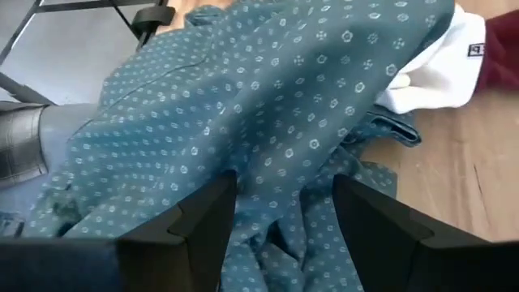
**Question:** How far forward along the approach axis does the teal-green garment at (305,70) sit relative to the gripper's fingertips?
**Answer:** ~0.019 m

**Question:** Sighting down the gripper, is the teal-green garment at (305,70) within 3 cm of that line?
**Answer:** No

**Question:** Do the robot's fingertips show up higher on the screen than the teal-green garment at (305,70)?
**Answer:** No

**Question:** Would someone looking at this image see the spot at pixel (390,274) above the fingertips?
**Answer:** No

